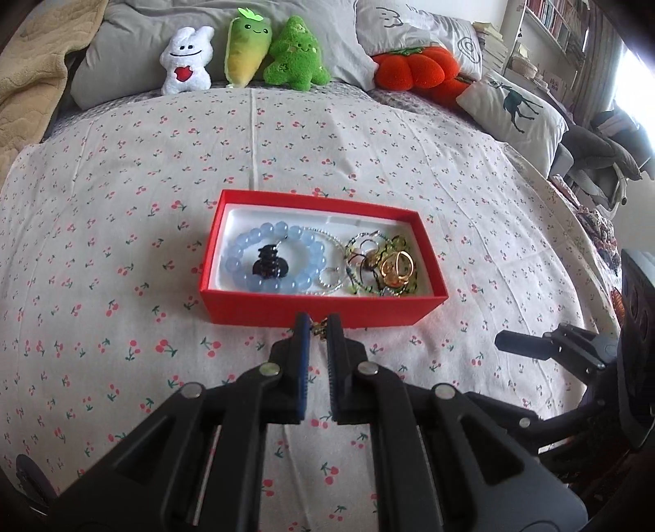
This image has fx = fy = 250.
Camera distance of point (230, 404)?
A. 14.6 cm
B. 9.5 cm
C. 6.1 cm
C
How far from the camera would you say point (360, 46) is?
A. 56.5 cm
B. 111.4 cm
A
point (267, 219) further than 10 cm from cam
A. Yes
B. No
A
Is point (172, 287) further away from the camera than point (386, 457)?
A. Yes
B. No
A
